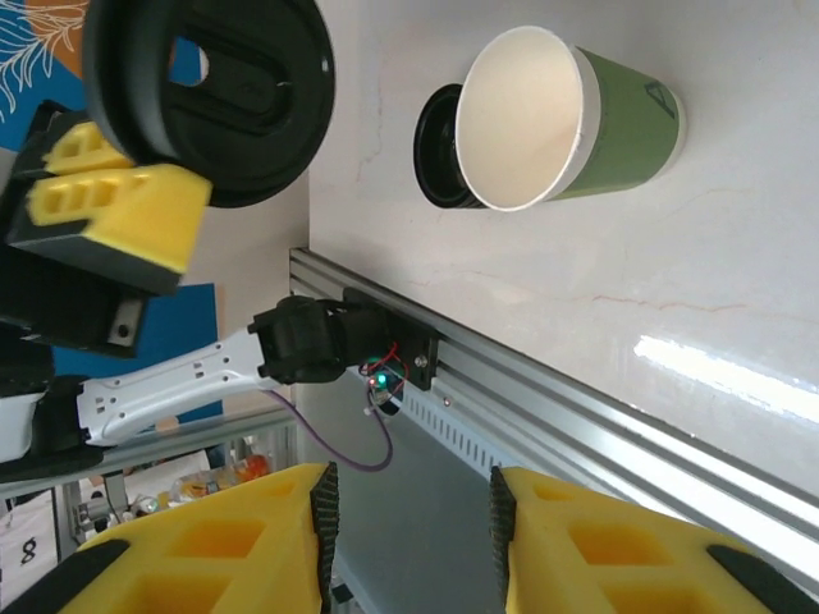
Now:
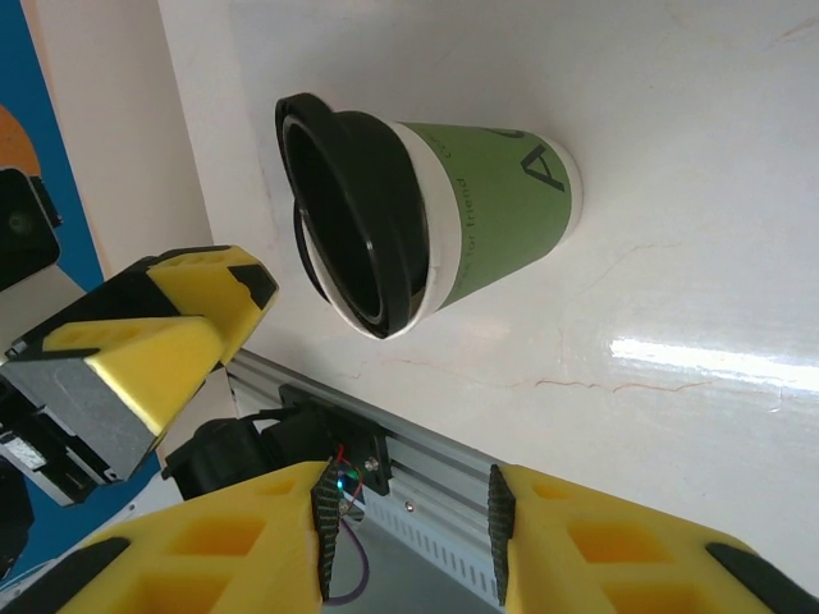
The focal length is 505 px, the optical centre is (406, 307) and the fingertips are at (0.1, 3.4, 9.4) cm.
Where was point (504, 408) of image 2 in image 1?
[559, 318]
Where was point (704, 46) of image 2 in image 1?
[814, 29]
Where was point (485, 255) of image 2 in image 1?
[602, 166]
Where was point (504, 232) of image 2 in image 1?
[619, 148]
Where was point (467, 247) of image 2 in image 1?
[593, 157]
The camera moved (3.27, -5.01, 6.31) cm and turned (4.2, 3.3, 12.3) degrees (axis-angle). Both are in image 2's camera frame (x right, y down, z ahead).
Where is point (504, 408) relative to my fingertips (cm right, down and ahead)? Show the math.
In image 1: (559, 318)
Lens distortion: small
Corrected for the turn = (559, 318) rotated by (-4.2, -3.3, -12.3) degrees = (531, 325)
Shift in y = 325 - 408 = -83 px
Pixels from centre = 325 - 307 = 18 px
Depth = (focal length * move down - pixels from centre * move ahead) / shift = (505 * (-5.01) - 18 * 6.31) / (-83) = (-2530.05 - 113.58) / (-83) = -2643.63 / (-83) = 31.9 cm
Right of the camera = (x - centre x) * depth / focal length = (504 - 406) * 31.9 / 505 = 6.2 cm
Down from the camera = (y - centre y) * depth / focal length = (408 - 307) * 31.9 / 505 = 6.4 cm
From the fingertips = (right, down, depth) - fingertips = (6.2, 6.4, 31.9) - (0.1, 3.4, 9.4) = (6.1, 3.0, 22.5) cm
Between the fingers? no
